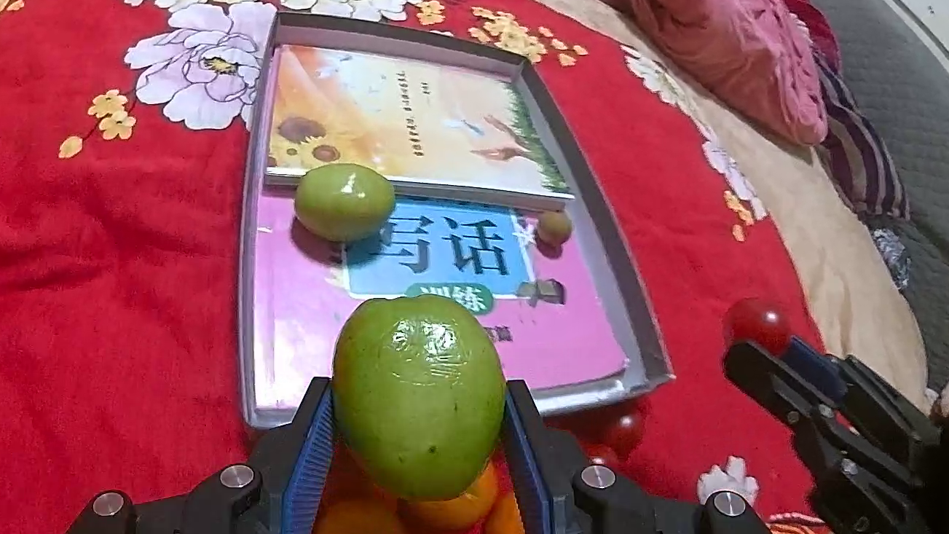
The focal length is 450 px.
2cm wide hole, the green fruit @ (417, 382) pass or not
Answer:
no
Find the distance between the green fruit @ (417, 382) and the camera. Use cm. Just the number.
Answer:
9.6
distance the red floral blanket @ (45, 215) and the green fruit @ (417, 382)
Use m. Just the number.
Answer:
0.234
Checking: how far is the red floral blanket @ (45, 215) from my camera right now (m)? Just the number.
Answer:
0.183
